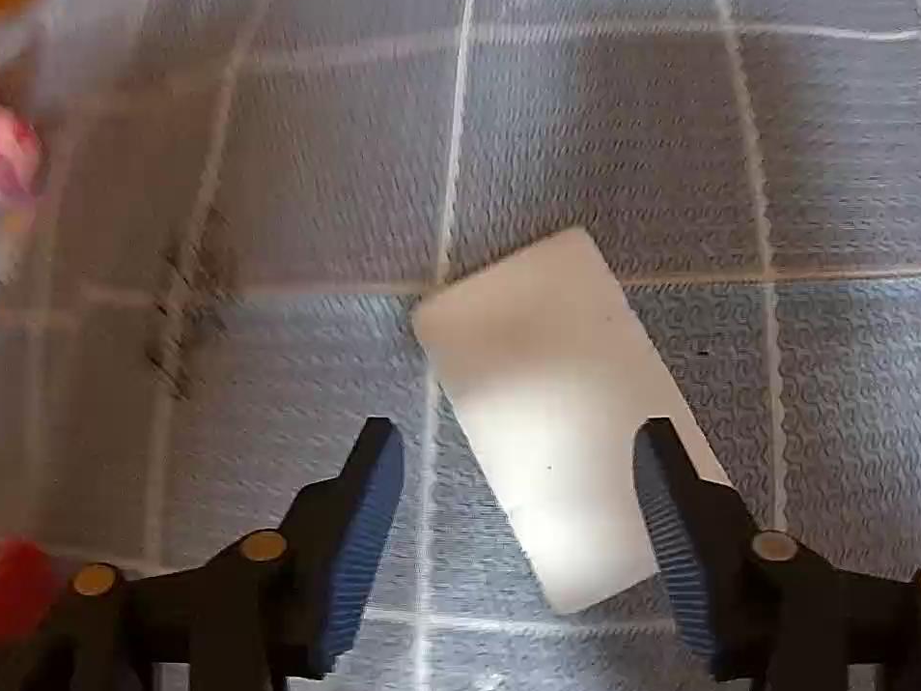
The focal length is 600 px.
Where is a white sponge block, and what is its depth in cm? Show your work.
Pixel: (560, 411)
Edges: (480, 469), (665, 365)
Size in pixels = sqrt((665 - 480)^2 + (469 - 365)^2) = 212 px
Actual size: about 5.8 cm
Distance from the camera = focal length * actual size / size in pixels = 600 * 5.8 / 212 = 16.4 cm
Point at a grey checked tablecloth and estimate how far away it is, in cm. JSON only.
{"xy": [869, 179], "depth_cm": 18.3}
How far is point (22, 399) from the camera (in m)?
0.197
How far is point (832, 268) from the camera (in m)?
0.175
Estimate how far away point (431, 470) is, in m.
0.170
